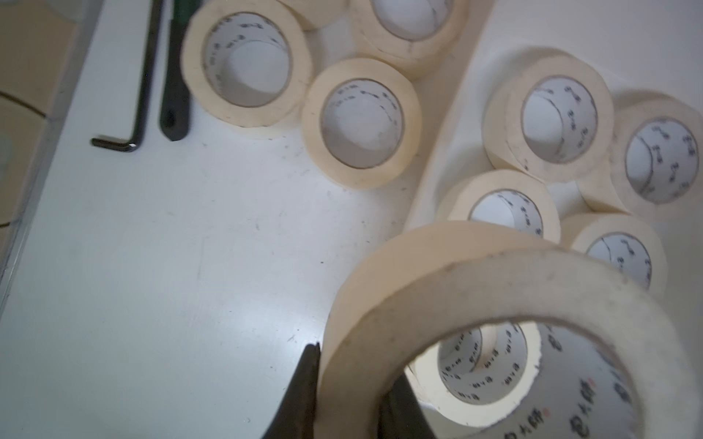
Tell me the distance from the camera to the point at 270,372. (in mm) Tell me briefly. 272 millimetres or so.
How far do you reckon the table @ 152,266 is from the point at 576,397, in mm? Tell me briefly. Best guess: 340 millimetres.
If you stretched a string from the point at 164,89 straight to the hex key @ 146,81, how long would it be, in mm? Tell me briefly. Somewhere around 27 millimetres.
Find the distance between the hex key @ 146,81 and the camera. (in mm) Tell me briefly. Estimated at 251 millimetres.
